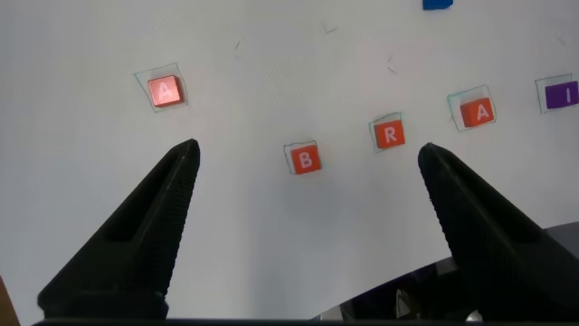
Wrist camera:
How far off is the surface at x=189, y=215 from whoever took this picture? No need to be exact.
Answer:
approx. 0.35 m
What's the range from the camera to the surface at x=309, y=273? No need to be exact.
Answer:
approx. 0.37 m
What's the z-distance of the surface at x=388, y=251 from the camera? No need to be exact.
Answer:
approx. 0.38 m
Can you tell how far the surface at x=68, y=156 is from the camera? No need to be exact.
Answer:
approx. 0.33 m
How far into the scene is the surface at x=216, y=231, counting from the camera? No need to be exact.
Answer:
approx. 0.36 m
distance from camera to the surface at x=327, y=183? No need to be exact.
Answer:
approx. 0.36 m
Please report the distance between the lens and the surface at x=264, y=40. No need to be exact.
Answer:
approx. 0.34 m
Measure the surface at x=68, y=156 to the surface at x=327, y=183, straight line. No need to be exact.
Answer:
approx. 0.31 m
